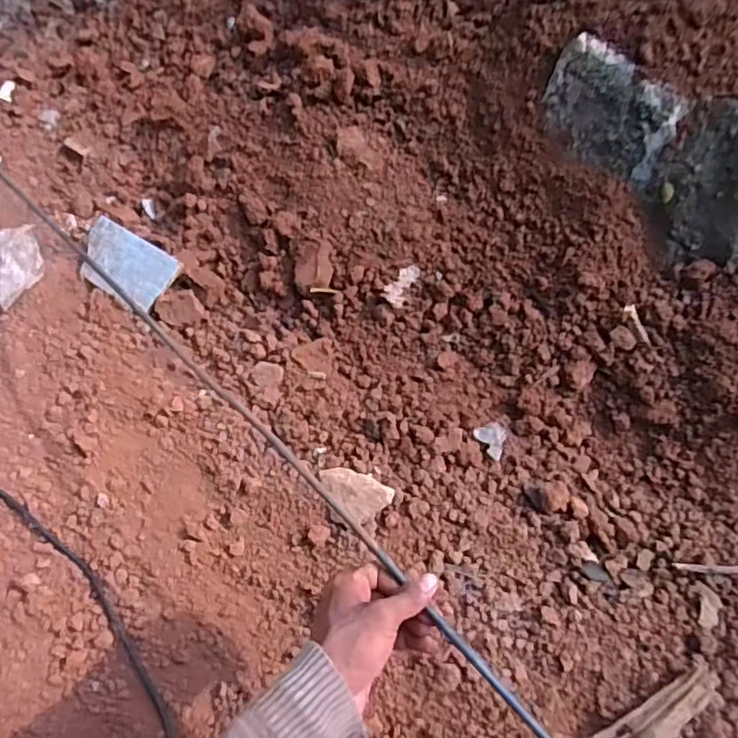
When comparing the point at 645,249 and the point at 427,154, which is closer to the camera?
the point at 645,249

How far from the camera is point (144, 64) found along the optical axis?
1.178m

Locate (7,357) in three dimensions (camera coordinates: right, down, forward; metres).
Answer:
(-0.515, -0.016, 0.872)

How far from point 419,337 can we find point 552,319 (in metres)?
0.179

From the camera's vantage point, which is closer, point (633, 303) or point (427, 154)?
point (633, 303)

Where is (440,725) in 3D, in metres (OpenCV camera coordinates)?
(0.070, 0.348, 0.591)

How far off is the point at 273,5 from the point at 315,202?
47.1cm

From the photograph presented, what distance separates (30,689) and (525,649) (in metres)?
0.514

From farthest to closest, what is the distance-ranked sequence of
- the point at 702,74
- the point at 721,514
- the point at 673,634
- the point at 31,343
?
the point at 31,343 → the point at 702,74 → the point at 721,514 → the point at 673,634

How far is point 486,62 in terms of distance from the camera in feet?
3.038

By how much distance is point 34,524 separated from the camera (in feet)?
2.377

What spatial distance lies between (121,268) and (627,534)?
0.795 meters

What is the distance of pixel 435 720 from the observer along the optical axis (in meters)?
0.593

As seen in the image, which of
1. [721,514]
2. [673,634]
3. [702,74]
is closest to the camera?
[673,634]

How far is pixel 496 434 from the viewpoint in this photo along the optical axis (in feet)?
2.531

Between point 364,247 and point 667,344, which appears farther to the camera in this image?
point 364,247

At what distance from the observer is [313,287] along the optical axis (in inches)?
34.46

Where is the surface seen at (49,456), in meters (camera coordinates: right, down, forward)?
(-0.407, 0.112, 0.778)

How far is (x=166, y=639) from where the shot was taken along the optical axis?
65.2 centimetres

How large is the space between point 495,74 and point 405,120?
142mm

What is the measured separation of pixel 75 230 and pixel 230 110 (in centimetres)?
32.6

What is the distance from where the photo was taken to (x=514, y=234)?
0.878 metres

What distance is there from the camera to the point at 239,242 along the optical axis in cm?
95.1
